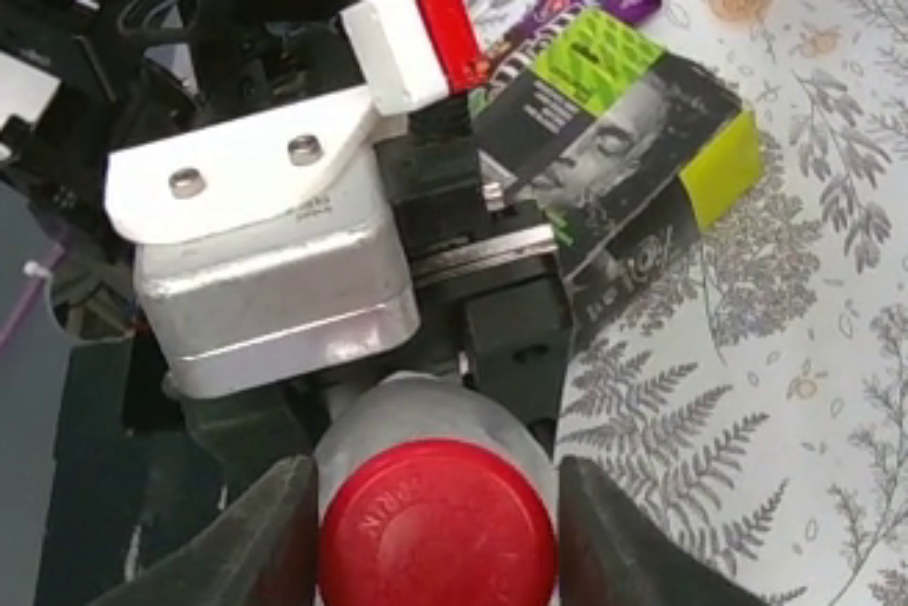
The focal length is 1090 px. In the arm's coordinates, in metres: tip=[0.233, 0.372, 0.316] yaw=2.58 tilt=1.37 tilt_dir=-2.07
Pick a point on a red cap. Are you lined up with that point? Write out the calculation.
Red cap: at (438, 549)
Spot straight below the gripper: (439, 483)
Offset right in the picture: about 0.002 m
Offset up in the picture: about -0.011 m
Picture right, in the arm's axes = (cos(yaw), sin(yaw)) = (cos(2.58), sin(2.58)) = (-0.846, 0.533)
Picture up, in the arm's axes = (-sin(yaw), cos(yaw)) = (-0.533, -0.846)
Move = offset right * picture right + offset up * picture up = 0.002 * (-0.846, 0.533) + (-0.011) * (-0.533, -0.846) = (0.004, 0.010) m
New position = tip + move = (0.233, 0.372) + (0.004, 0.010) = (0.237, 0.382) m
Distance to move = sqrt(0.004^2 + 0.010^2) = 0.011 m
Lined up (within 0.02 m)? 0.011 < 0.02, so yes
